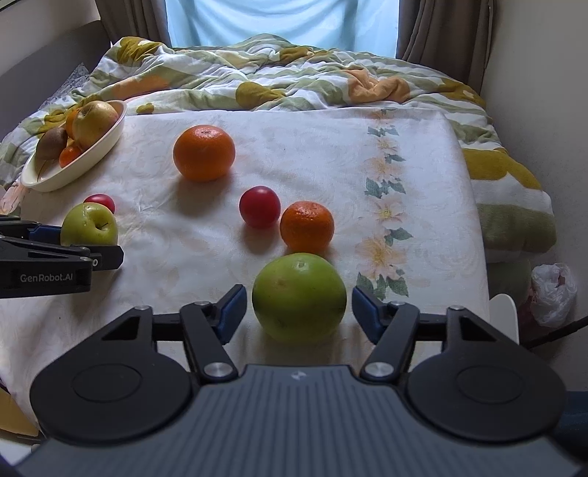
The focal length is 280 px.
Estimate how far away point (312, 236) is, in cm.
17.4
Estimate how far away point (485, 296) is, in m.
0.147
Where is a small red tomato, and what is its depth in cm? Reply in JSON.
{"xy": [260, 207], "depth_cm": 19.2}
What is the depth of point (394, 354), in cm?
6.2
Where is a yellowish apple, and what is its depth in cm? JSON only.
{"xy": [94, 118], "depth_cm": 25.5}
